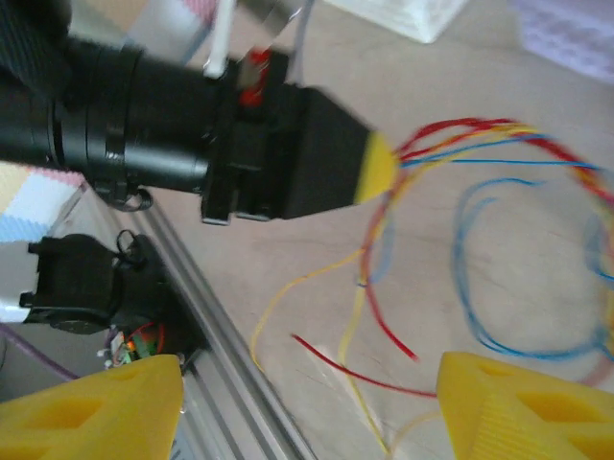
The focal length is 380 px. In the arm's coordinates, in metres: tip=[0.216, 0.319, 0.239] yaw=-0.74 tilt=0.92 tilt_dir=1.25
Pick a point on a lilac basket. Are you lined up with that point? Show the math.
Lilac basket: pixel (570, 33)
Spot straight below the gripper: (451, 369)
Offset right in the picture ≈ 0.113 m
Offset up in the picture ≈ 0.210 m
Picture right, in the arm's axes = (cos(yaw), sin(yaw)) = (cos(-0.74), sin(-0.74)) = (0.738, -0.674)
Picture up, in the arm's axes = (-sin(yaw), cos(yaw)) = (0.674, 0.738)
Move = offset right × picture right + offset up × picture up = 0.113 × (0.738, -0.674) + 0.210 × (0.674, 0.738) = (0.225, 0.079) m
Goal = tip + move = (0.216, 0.319) + (0.225, 0.079) = (0.441, 0.398) m
Length of the move = √(0.225² + 0.079²) = 0.238 m
Lined up (within 0.02 m)? 0.238 ≥ 0.02, so no
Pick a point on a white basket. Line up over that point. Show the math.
White basket: pixel (420, 19)
Spot straight below the gripper: (451, 369)
Offset right in the picture ≈ 0.022 m (measured in the arm's xy plane; from this camera angle, the point appears left of the landing spot)
Offset up in the picture ≈ 0.288 m
Picture right, in the arm's axes = (cos(yaw), sin(yaw)) = (cos(-0.74), sin(-0.74)) = (0.738, -0.674)
Picture up, in the arm's axes = (-sin(yaw), cos(yaw)) = (0.674, 0.738)
Move = offset right × picture right + offset up × picture up = 0.022 × (0.738, -0.674) + 0.288 × (0.674, 0.738) = (0.210, 0.198) m
Goal = tip + move = (0.216, 0.319) + (0.210, 0.198) = (0.426, 0.517) m
Length of the move = √(0.210² + 0.198²) = 0.289 m
Lined up already (within 0.02 m)? 0.289 ≥ 0.02, so no
